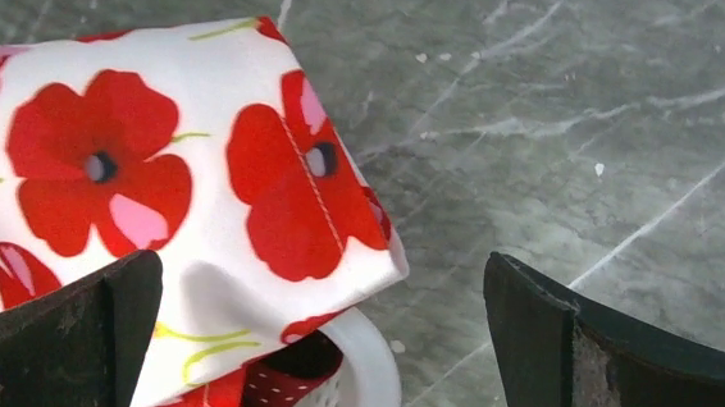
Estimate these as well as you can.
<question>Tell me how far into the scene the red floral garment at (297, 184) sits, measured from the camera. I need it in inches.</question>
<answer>Depth: 6.3 inches.</answer>
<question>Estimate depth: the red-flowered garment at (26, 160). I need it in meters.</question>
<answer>Depth: 0.175 meters.</answer>
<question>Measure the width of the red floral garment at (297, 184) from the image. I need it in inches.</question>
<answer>Probably around 1.3 inches.</answer>
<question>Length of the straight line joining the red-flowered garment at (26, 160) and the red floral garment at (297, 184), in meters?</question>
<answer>Close to 0.089 meters.</answer>
